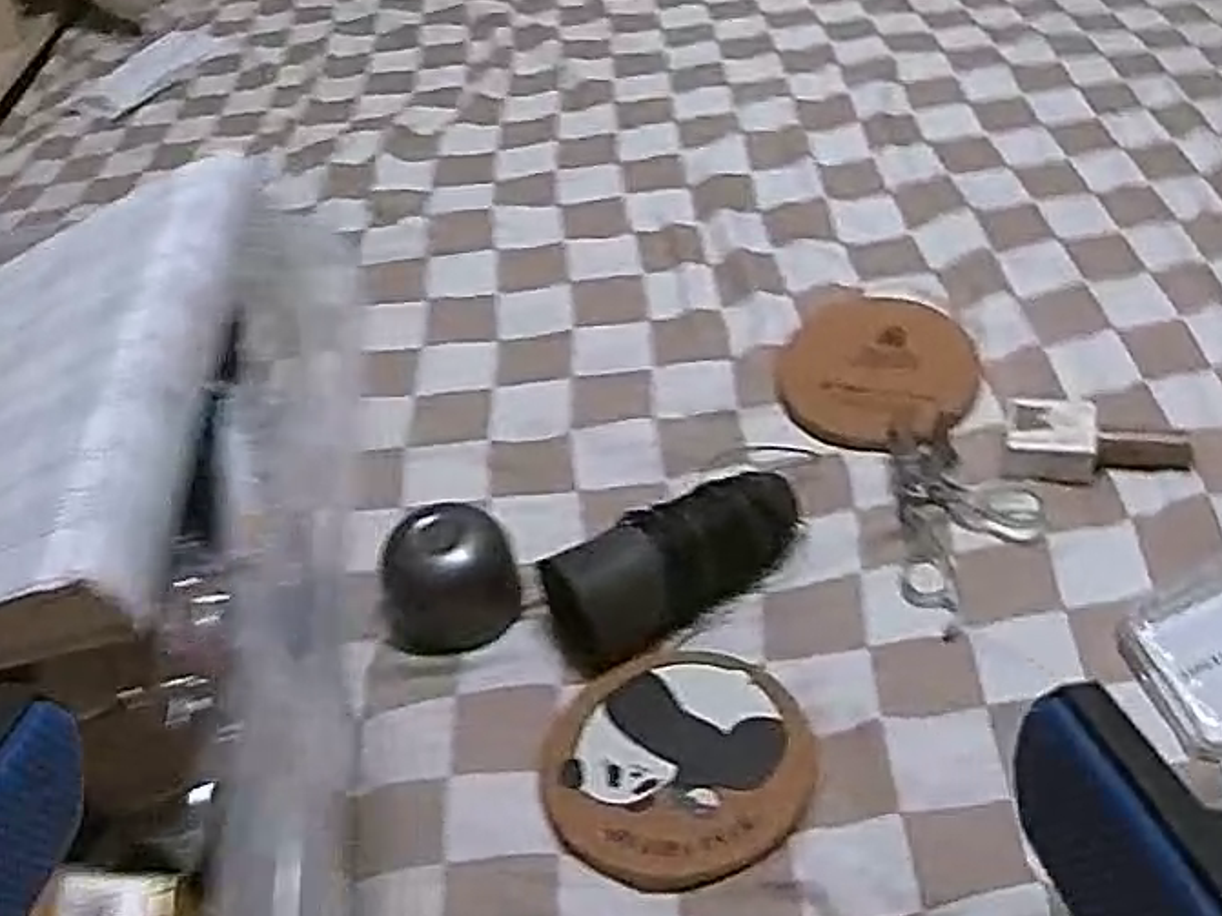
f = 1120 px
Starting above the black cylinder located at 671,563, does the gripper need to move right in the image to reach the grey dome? no
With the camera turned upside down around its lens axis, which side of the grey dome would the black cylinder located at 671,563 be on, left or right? left
